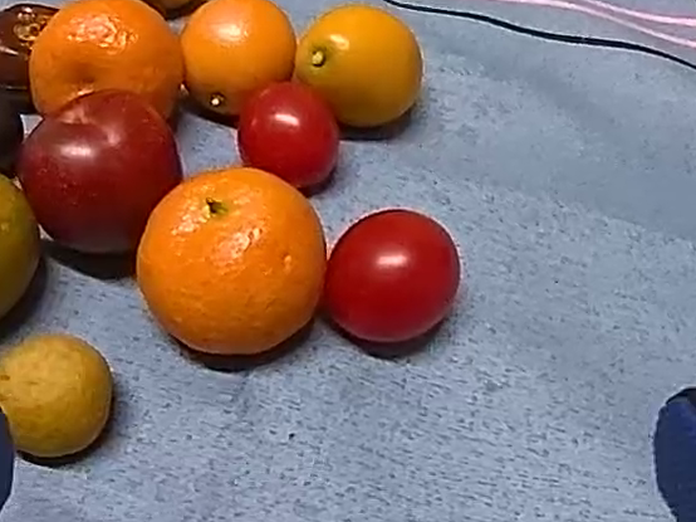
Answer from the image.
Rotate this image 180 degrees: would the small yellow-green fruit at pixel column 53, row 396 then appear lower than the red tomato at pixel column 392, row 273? no
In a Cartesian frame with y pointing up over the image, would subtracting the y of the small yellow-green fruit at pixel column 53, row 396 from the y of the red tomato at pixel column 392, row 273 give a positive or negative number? positive
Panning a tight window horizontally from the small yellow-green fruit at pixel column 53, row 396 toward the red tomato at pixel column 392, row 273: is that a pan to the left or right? right
